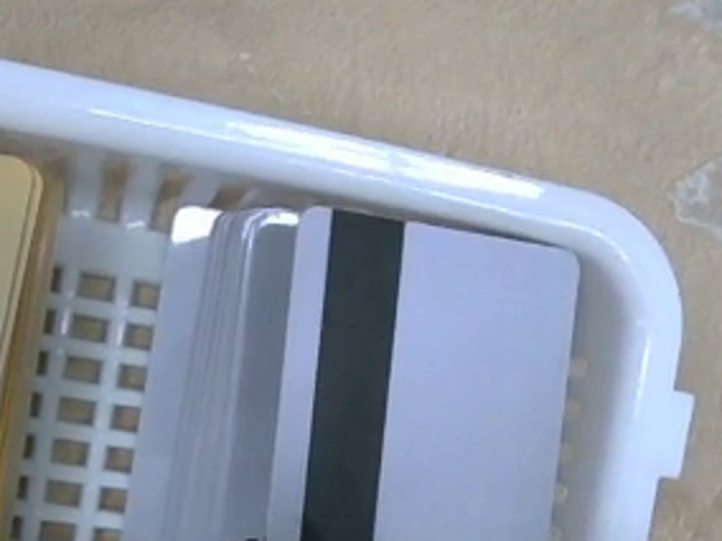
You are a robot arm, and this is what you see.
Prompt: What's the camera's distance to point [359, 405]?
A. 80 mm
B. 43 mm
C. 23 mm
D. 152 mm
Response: D. 152 mm

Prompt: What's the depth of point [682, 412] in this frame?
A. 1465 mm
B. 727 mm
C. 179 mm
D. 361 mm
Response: C. 179 mm

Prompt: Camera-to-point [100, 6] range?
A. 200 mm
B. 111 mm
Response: A. 200 mm

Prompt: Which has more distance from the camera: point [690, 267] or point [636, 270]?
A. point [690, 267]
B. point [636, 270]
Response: A. point [690, 267]

